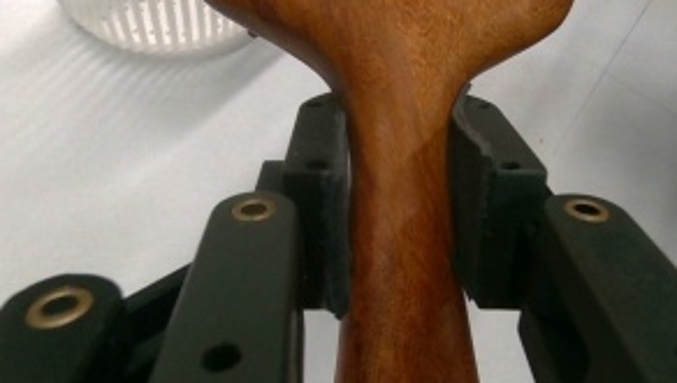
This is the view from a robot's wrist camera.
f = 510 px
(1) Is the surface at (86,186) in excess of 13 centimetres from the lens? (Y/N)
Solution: Y
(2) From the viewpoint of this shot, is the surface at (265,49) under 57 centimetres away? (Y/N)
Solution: Y
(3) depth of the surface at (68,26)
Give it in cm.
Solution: 26.4 centimetres
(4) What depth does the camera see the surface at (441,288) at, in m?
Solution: 0.085 metres
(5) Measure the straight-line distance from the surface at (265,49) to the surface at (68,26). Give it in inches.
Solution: 4.0 inches
